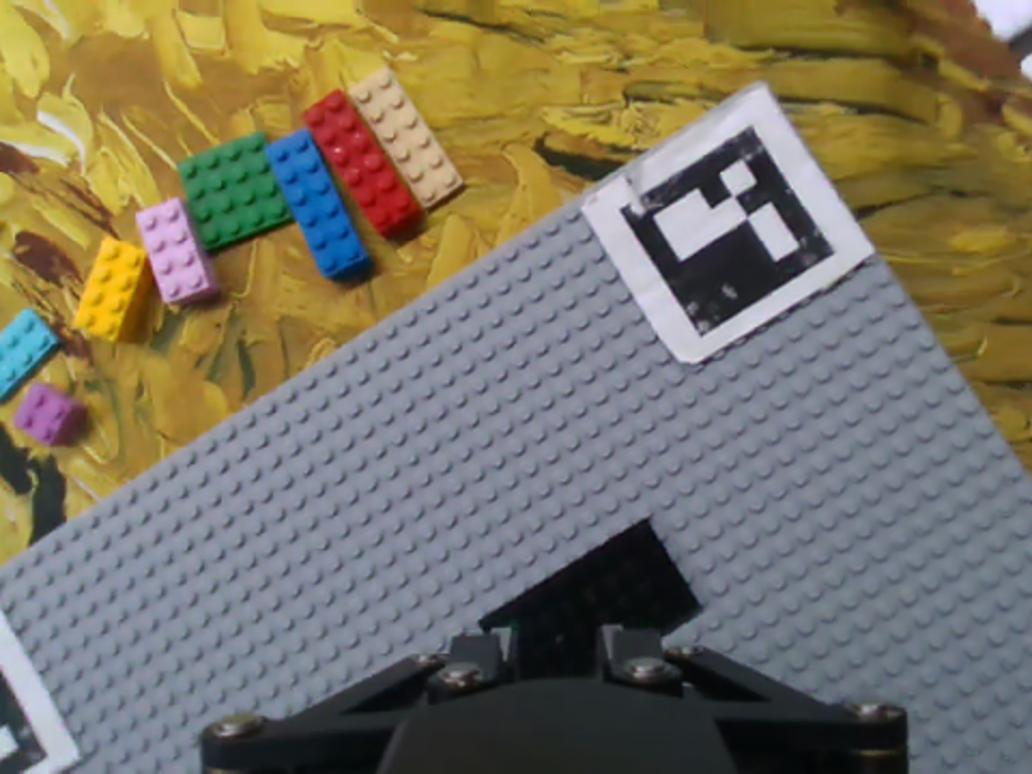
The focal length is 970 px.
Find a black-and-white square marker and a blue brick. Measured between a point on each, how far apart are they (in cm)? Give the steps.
Black-and-white square marker: at (725, 224), depth ≈ 30.9 cm
Blue brick: at (295, 158), depth ≈ 31.6 cm
Offset across the image ≈ 14.0 cm
Depth offset = 31.6 - 30.9 = 0.7 cm
Distance = √(offset across the image² + depth offset²) = √(14.0² + 0.7²) = 14.0 cm
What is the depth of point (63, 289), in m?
0.331
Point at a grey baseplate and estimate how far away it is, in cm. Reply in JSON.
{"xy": [506, 428], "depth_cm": 31.4}
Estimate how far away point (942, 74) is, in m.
0.306
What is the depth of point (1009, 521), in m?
0.302
